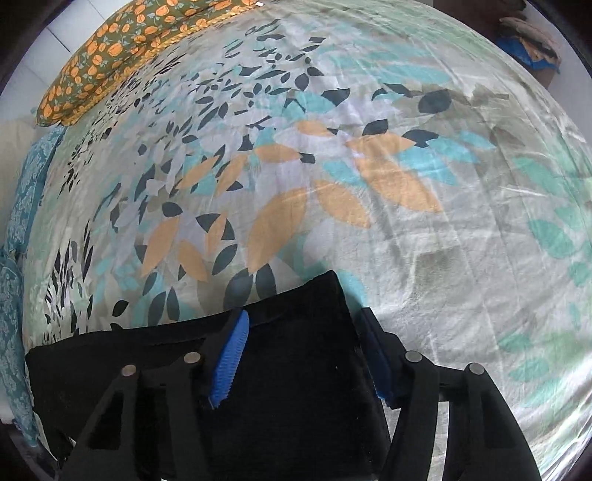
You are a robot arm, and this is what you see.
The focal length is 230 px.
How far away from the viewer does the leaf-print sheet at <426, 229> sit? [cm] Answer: It's 11.7 centimeters away.
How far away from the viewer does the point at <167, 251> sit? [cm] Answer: It's 15.6 centimeters away.
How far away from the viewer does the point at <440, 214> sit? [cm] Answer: It's 11.7 centimeters away.
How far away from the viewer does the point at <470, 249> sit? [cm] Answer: It's 10.8 centimeters away.
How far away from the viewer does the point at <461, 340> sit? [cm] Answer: It's 9.7 centimeters away.
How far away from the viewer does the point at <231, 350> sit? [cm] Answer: It's 8.3 centimeters away.
